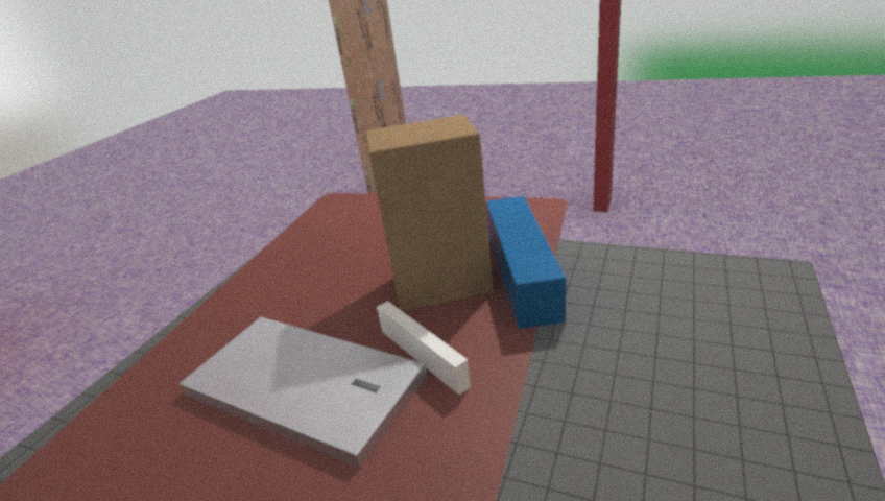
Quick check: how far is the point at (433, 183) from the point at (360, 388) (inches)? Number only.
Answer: 6.0
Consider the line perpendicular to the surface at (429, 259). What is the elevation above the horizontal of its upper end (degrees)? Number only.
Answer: 0
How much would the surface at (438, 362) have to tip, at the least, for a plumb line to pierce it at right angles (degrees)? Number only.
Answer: 89
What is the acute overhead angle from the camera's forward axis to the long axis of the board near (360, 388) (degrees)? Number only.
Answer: 58
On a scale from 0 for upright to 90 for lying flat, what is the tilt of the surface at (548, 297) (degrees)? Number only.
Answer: 0
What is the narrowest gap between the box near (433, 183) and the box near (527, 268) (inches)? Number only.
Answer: 0.4
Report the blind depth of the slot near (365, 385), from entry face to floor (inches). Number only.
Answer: 0.2
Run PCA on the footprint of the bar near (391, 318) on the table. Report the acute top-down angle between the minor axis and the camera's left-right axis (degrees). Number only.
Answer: 35
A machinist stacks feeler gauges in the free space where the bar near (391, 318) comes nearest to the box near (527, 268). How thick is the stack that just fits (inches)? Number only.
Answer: 2.5
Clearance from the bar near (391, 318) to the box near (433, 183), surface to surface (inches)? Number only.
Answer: 0.7
